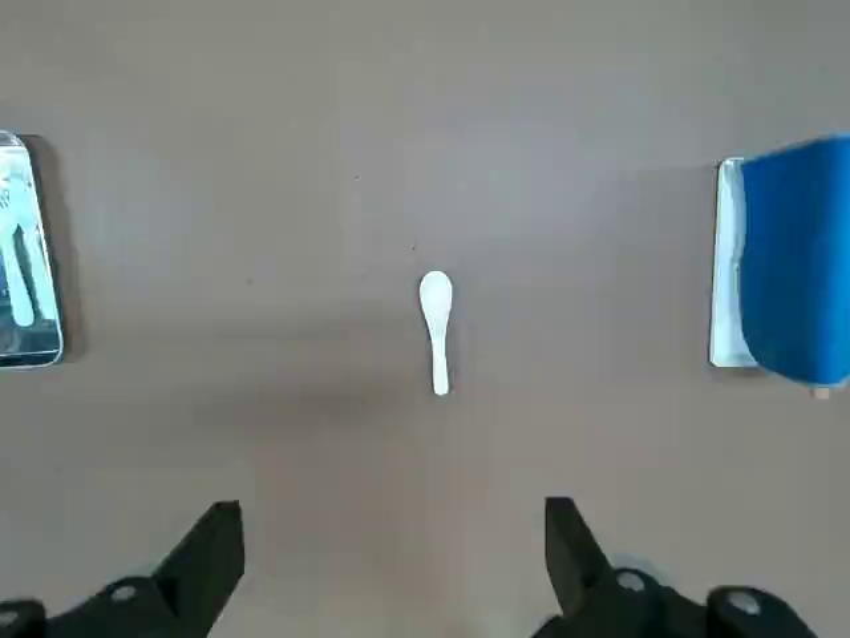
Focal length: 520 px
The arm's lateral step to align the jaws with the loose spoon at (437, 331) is 2cm to the right.
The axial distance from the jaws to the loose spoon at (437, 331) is 44cm.
